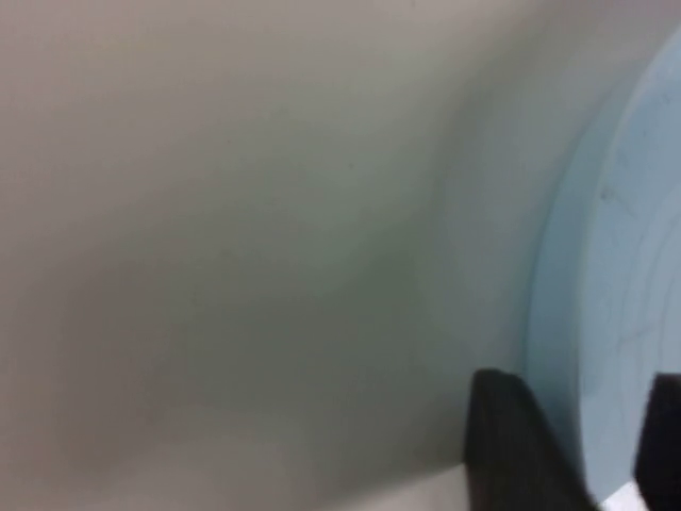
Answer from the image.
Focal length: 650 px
lens-to-pixel (x=3, y=191) distance (mm)	91
est. distance pixel (x=3, y=191) to pixel (x=499, y=495) (mm)	77
camera-to-pixel (x=487, y=416) distance (mm)	95
more distant of pixel (x=51, y=465) / pixel (x=536, y=238)	pixel (x=536, y=238)
pixel (x=571, y=226) camera range (mm)	136
pixel (x=499, y=495) vs pixel (x=601, y=97) farther	pixel (x=601, y=97)
